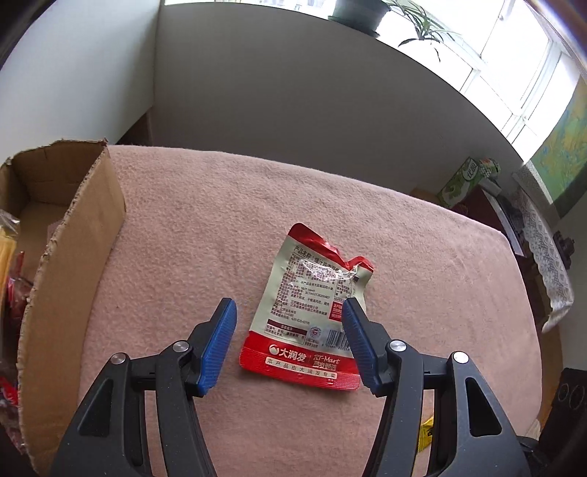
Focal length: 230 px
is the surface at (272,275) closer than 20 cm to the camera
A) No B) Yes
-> B
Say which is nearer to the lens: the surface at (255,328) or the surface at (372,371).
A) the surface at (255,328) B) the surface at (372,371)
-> B
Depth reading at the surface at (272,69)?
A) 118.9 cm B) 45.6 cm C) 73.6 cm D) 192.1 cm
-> B
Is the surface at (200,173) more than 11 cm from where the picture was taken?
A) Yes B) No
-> A
